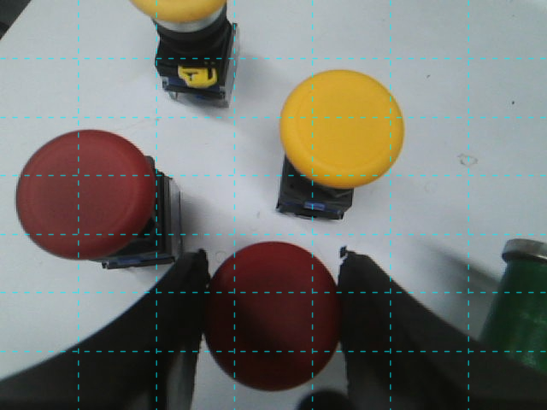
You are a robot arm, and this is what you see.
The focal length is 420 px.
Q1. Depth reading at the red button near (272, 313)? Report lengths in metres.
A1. 0.112 meters

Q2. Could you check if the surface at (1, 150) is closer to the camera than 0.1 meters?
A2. No

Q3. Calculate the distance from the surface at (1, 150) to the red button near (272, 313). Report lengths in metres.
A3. 0.161 meters

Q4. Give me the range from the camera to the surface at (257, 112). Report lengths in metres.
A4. 0.208 meters

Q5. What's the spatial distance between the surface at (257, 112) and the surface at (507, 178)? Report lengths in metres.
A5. 0.126 meters

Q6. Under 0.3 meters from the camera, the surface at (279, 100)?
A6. Yes

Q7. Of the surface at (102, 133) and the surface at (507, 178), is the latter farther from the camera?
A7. Yes

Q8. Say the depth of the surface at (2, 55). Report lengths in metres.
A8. 0.209 meters

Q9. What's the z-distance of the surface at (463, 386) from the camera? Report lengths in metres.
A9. 0.060 meters

